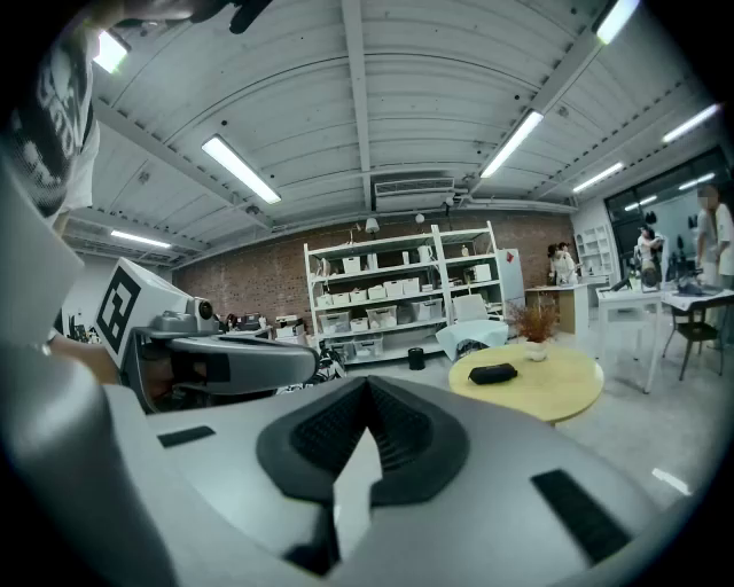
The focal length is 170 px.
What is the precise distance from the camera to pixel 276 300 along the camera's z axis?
3070 millimetres

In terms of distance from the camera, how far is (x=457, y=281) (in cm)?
246.6

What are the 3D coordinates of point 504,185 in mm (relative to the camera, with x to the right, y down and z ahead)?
(2710, -2072, 2543)

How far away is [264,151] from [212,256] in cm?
305.8

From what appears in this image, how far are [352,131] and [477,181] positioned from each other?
210.2cm

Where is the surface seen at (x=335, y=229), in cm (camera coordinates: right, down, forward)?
(-57.2, -111.7, 306.4)

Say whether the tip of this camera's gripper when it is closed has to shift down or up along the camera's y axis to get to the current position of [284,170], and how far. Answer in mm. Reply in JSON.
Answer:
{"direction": "up", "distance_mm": 1641}

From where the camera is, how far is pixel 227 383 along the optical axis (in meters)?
0.07

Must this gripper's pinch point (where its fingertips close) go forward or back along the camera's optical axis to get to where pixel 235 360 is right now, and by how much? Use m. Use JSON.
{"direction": "back", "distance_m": 0.033}

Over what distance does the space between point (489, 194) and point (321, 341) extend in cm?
422.0

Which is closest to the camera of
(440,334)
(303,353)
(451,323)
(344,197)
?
(303,353)

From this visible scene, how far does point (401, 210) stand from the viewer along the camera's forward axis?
2921 millimetres

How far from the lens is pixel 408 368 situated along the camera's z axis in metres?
2.19

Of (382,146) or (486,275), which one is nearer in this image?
(382,146)

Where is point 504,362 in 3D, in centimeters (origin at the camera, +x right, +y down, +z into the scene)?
(58.2, 30.8, 58.4)

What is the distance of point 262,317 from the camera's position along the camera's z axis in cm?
294.8

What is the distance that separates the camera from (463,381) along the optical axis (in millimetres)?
546

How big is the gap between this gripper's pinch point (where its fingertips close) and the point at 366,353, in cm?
236.6

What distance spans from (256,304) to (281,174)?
2419mm

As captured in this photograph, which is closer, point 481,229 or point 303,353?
point 303,353

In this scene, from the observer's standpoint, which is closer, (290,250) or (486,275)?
(486,275)

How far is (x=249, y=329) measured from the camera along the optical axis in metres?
2.80

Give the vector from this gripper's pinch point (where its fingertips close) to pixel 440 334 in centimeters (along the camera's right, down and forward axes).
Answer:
(72.7, 37.3, 145.7)

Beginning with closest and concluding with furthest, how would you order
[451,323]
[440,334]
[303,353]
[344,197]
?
[303,353] → [440,334] → [451,323] → [344,197]

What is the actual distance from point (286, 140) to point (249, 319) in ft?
9.63

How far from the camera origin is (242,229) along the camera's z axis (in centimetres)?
304.9

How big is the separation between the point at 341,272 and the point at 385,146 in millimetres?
1866
